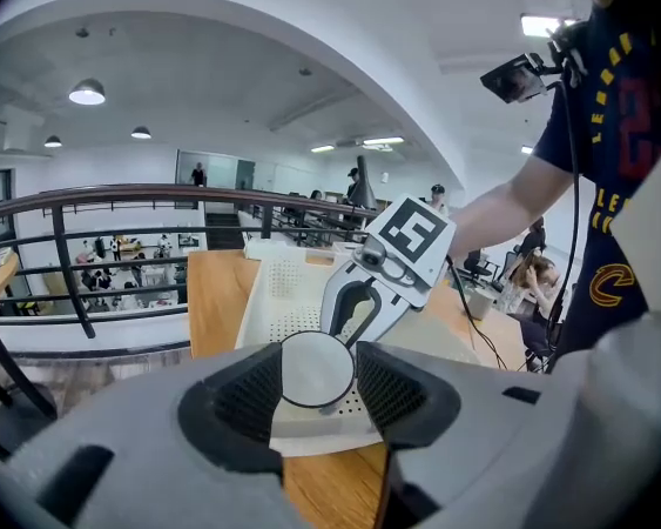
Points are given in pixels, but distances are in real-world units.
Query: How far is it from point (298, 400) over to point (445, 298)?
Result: 0.77 m.
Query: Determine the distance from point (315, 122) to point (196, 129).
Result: 3.53 m.
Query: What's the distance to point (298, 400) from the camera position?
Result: 0.11 m.
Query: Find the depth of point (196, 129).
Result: 3.48 m.
